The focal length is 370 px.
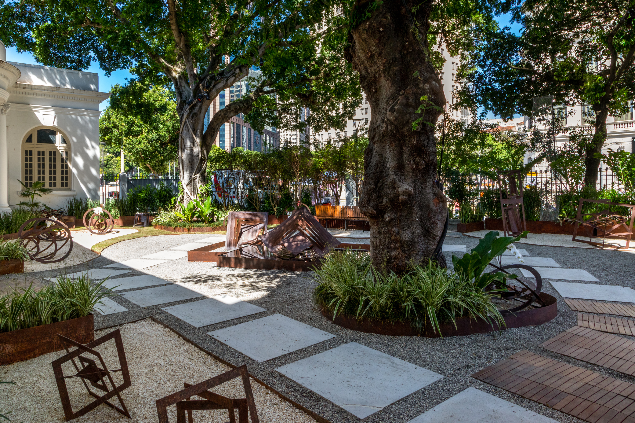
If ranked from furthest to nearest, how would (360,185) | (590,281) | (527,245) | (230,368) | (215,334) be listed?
1. (360,185)
2. (527,245)
3. (590,281)
4. (215,334)
5. (230,368)

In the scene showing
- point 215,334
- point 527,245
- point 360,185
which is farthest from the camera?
point 360,185

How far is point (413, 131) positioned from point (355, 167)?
916 cm

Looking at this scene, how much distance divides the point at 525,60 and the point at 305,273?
1304cm

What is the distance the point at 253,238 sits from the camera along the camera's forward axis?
25.1ft

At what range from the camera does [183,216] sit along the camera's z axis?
13.4 meters

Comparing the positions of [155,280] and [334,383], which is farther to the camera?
[155,280]

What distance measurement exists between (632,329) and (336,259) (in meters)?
3.04

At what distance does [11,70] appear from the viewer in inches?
466

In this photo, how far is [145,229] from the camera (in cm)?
1298

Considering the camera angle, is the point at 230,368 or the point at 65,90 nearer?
the point at 230,368

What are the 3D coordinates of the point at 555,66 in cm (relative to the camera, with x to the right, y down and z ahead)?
(824, -501, 1295)

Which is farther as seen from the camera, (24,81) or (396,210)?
(24,81)

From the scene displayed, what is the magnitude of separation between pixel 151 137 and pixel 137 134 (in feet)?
5.73

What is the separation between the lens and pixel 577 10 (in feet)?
39.9

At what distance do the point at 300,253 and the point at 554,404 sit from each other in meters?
4.91

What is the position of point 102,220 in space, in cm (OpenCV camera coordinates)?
(-705, 29, 1230)

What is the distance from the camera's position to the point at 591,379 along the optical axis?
8.57 feet

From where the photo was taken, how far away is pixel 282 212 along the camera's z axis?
48.6 ft

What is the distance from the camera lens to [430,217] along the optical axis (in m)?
4.14

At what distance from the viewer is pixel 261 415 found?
2.28 m

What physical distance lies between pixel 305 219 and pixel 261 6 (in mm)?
4355

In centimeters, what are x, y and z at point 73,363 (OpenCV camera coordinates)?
(-151, 94, 232)
